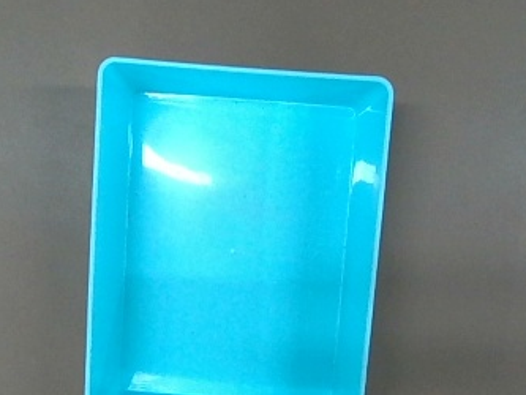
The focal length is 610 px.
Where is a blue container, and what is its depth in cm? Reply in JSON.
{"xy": [239, 255], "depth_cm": 61.5}
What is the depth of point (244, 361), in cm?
63.0
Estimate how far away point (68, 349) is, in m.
0.624
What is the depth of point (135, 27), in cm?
58.4
